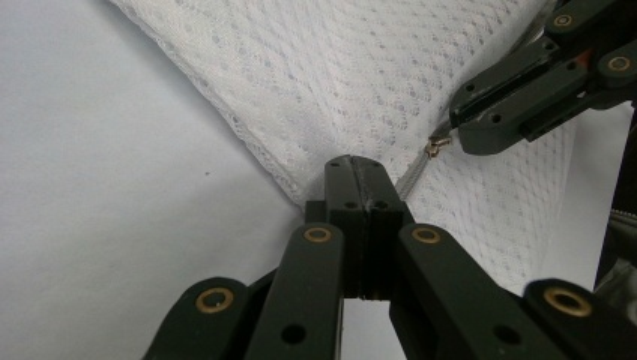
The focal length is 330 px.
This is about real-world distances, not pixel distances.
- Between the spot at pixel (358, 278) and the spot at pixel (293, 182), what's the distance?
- 4.1 cm
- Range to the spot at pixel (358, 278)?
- 7.6 cm
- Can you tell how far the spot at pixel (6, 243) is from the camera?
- 7.3 cm
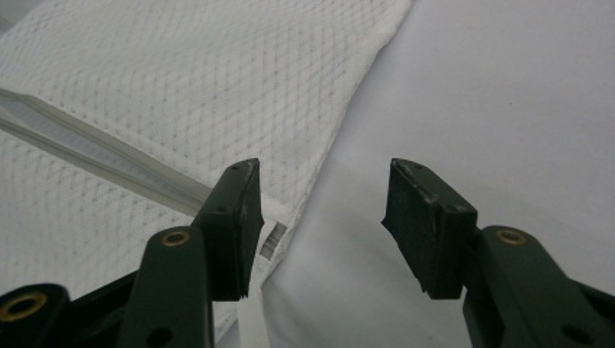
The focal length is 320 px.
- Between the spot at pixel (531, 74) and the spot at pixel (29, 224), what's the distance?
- 26.8 cm
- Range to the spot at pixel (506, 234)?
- 7.0 cm
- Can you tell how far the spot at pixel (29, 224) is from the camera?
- 16.5 cm
